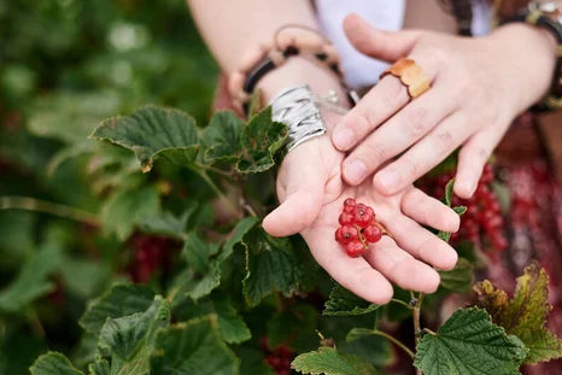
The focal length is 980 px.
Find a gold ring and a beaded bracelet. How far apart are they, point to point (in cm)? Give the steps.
Gold ring: at (409, 76), depth ~ 56.7 cm
Beaded bracelet: at (279, 57), depth ~ 61.1 cm
Offset in the image plane ~ 8.1 cm
Depth offset = 61.1 - 56.7 = 4.4 cm
Total distance = sqrt(offset in the image plane**2 + depth offset**2) = sqrt(8.1**2 + 4.4**2) = 9.2 cm
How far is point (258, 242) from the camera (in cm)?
52.1
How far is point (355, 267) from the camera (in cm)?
49.6
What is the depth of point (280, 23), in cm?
63.7
